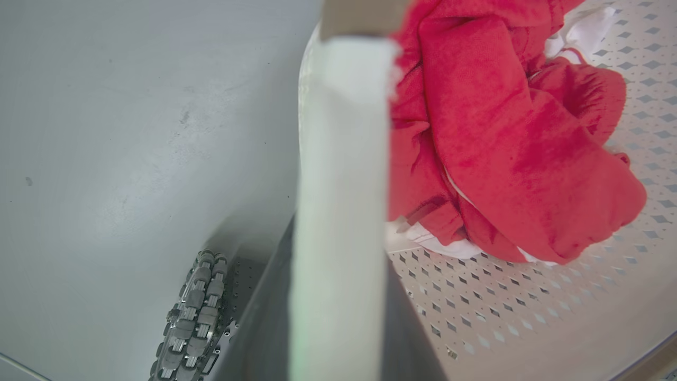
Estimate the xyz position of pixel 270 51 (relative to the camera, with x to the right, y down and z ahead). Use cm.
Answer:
(-9.7, -19.4, 38.0)

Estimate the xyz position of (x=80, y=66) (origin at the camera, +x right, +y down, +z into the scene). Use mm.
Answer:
(-346, -157, 332)

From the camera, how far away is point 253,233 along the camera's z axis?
0.471 meters

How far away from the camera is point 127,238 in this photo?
41.4 cm

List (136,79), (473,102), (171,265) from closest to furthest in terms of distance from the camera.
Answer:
(473,102)
(136,79)
(171,265)

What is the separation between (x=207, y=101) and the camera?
38.5 cm

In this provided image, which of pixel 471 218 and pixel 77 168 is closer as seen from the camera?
pixel 471 218

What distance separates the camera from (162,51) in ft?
1.146

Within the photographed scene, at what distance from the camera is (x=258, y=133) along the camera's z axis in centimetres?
42.3

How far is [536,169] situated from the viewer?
190 millimetres

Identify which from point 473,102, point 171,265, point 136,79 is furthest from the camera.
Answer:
point 171,265

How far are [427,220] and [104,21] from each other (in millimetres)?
468

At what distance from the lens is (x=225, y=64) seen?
37.4 centimetres

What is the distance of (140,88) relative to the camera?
35.6 centimetres

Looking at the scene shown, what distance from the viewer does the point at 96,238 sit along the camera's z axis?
0.402 m

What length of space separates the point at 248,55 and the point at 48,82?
26.9 cm

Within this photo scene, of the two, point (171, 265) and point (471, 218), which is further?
point (171, 265)

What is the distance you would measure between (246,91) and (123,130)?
0.184 meters

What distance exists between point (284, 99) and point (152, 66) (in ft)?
0.605

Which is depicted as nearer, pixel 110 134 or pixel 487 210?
pixel 487 210

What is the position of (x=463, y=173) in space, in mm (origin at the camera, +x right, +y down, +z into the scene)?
(98, -7, 201)

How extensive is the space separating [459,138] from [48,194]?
54.9 centimetres

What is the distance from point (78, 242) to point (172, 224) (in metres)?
0.146
